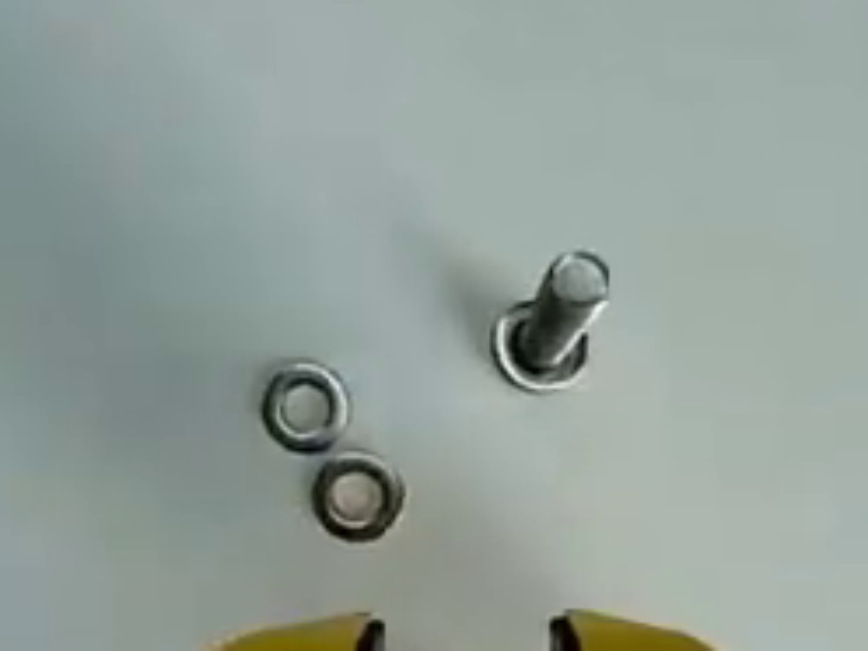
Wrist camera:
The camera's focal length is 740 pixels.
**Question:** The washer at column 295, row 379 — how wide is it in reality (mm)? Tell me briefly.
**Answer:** Probably around 20 mm.

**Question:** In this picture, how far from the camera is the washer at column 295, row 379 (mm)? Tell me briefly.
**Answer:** 159 mm or so.

